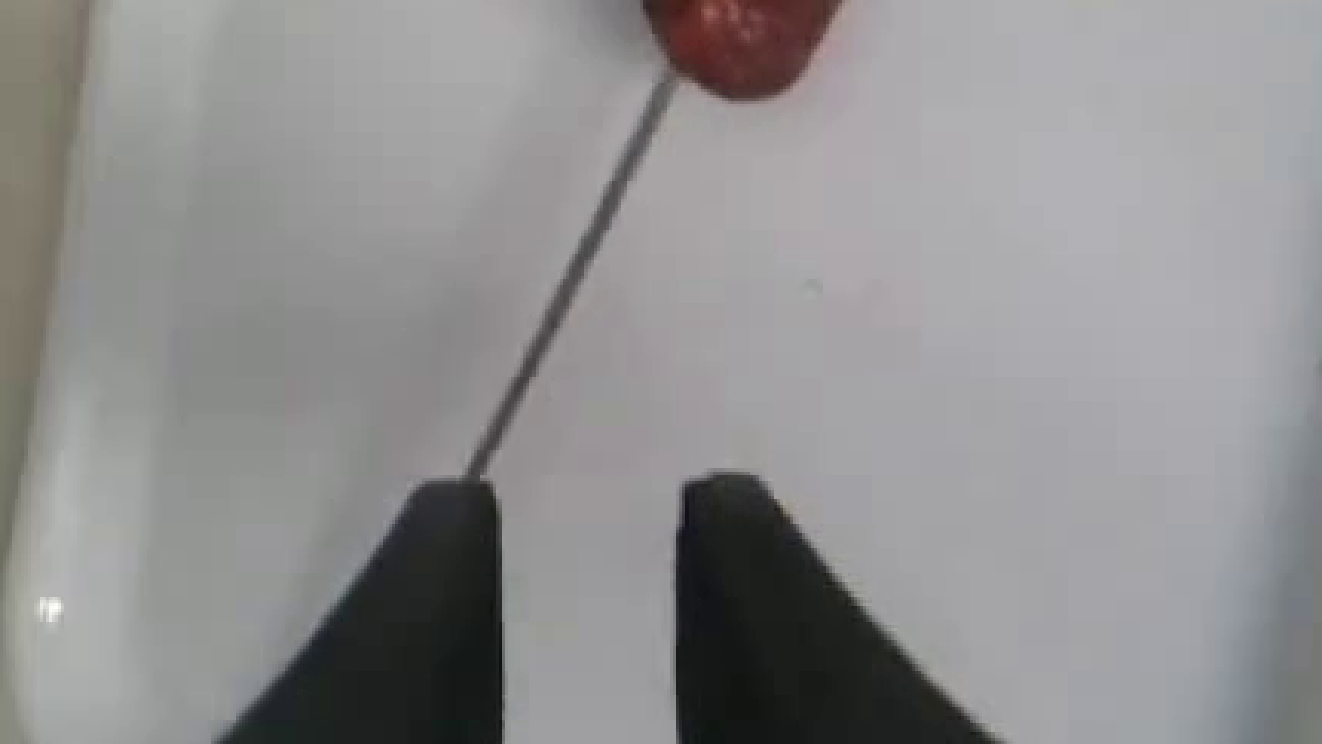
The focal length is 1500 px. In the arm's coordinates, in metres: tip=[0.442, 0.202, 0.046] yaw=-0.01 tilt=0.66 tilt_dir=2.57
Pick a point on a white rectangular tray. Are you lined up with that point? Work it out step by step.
White rectangular tray: at (1118, 304)
Spot straight below the gripper: (873, 461)
Gap right in the image ~ 0.026 m
Gap up in the image ~ 0.020 m
Image right, in the arm's axes = (cos(yaw), sin(yaw)) = (cos(-0.01), sin(-0.01)) = (1.000, -0.010)
Image up, in the arm's axes = (-sin(yaw), cos(yaw)) = (0.010, 1.000)
Move = gap right * image right + gap up * image up = 0.026 * (1.000, -0.010) + 0.020 * (0.010, 1.000) = (0.026, 0.020) m
Goal = tip + move = (0.442, 0.202) + (0.026, 0.020) = (0.468, 0.222) m
Distance to move = sqrt(0.026**2 + 0.020**2) = 0.033 m
Lined up (within 0.02 m)? 0.033 >= 0.02, so no
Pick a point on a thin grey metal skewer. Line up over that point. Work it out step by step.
Thin grey metal skewer: at (650, 124)
Spot straight below the gripper: (873, 461)
Gap right in the image ~ -0.028 m
Gap up in the image ~ 0.039 m
Image right, in the arm's axes = (cos(yaw), sin(yaw)) = (cos(-0.01), sin(-0.01)) = (1.000, -0.010)
Image up, in the arm's axes = (-sin(yaw), cos(yaw)) = (0.010, 1.000)
Move = gap right * image right + gap up * image up = -0.028 * (1.000, -0.010) + 0.039 * (0.010, 1.000) = (-0.028, 0.039) m
Goal = tip + move = (0.442, 0.202) + (-0.028, 0.039) = (0.414, 0.241) m
Distance to move = sqrt((-0.028)**2 + 0.039**2) = 0.048 m
Lined up to begin with (within 0.02 m)? 0.048 >= 0.02, so no
